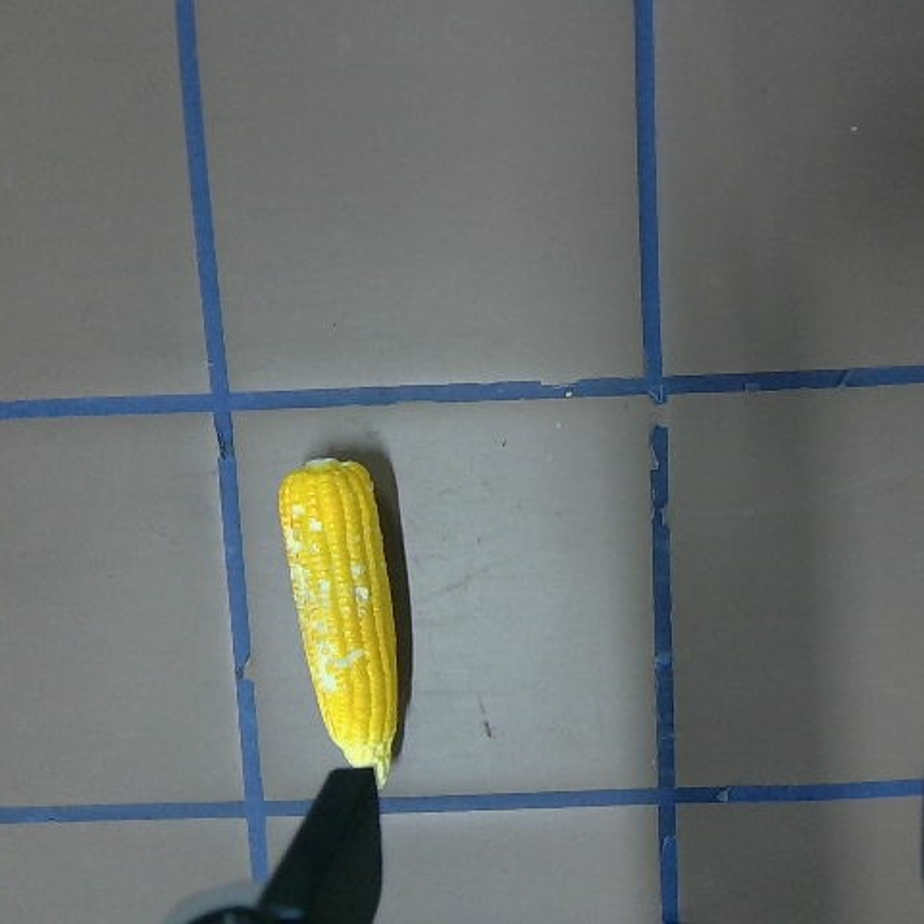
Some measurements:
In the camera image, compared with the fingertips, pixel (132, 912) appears lower.
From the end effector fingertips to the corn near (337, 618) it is 13 inches.
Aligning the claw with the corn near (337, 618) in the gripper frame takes 5 inches left and 2 inches down.
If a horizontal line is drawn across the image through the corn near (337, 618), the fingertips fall below it.
